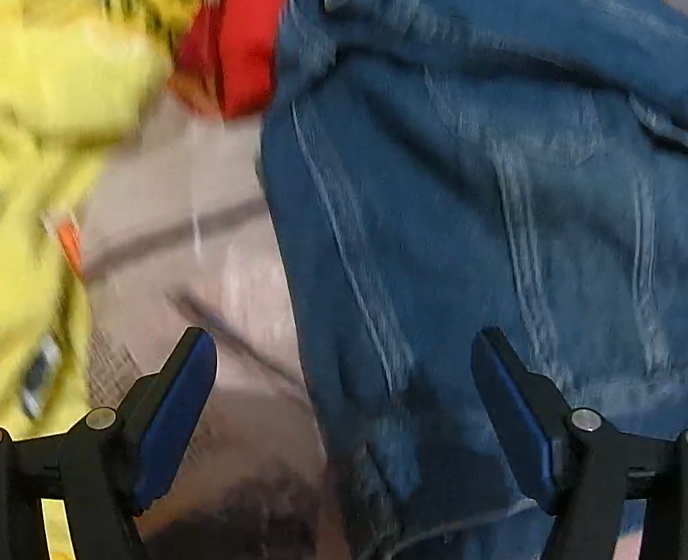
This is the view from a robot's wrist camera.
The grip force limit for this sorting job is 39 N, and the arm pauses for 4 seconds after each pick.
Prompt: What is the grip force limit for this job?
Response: 39 N

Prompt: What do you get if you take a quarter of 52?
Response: A quarter of 52 is 13.

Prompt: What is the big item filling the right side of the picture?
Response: A blue denim jacket

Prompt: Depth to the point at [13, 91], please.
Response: 14.5 cm.

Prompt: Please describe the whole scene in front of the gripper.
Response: A blue denim garment lies across the right side, on a pale pinkish-brown surface with dark markings. Yellow fabric runs down the left edge, and something red sits near the top. The two gripper fingers, with blue pads, are open at the bottom of the view.

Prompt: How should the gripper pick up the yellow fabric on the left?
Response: Pinch a raised fold and lift slowly

